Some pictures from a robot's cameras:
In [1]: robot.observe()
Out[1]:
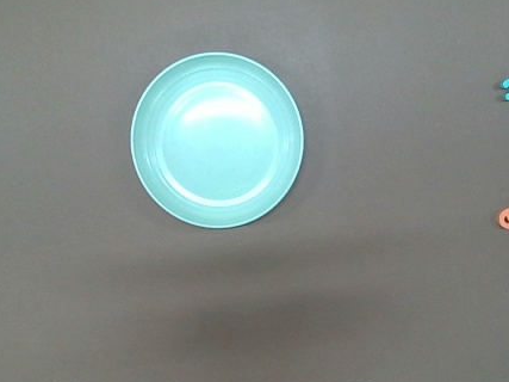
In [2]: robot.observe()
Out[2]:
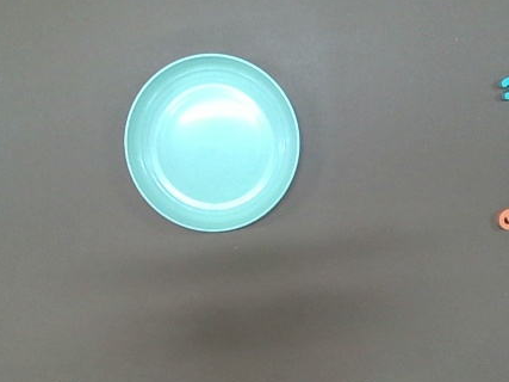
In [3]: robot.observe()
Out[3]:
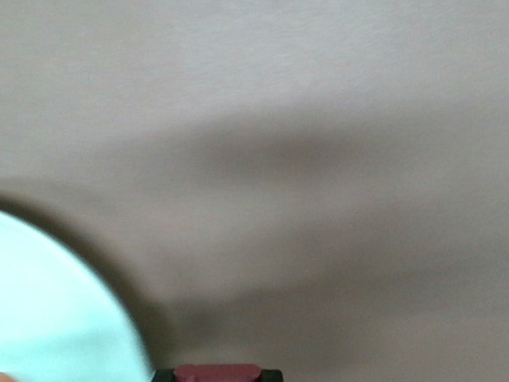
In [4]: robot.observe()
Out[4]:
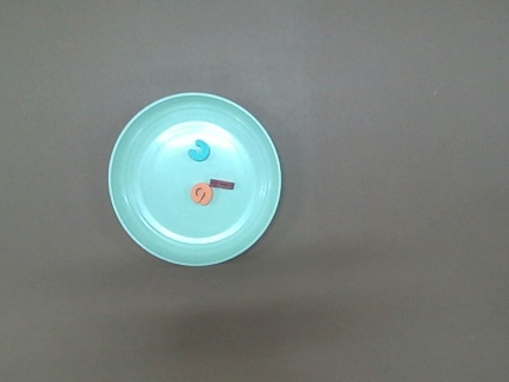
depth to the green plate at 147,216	54.1 centimeters.
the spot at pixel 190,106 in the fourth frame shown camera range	53.1 centimeters.
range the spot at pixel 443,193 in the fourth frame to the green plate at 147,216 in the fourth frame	35.6 centimeters.
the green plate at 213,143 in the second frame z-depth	53.8 centimeters.
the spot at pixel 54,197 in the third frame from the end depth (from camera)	54.8 centimeters.
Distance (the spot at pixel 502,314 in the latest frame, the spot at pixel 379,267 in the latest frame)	17.0 centimeters.
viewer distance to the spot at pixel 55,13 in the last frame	53.1 centimeters.
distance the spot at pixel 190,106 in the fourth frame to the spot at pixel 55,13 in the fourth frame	18.6 centimeters.
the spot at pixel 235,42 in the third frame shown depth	19.7 centimeters.
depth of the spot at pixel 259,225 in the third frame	21.3 centimeters.
